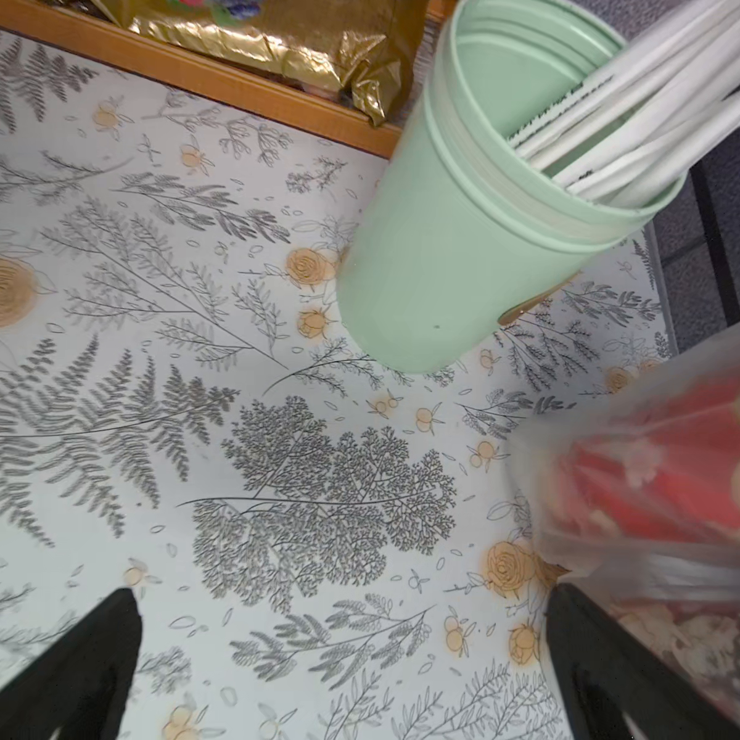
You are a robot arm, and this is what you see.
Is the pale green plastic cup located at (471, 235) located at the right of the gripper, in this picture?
yep
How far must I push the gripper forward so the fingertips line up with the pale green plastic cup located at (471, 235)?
Something like 11.0cm.
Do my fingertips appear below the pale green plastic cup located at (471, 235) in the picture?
Yep.
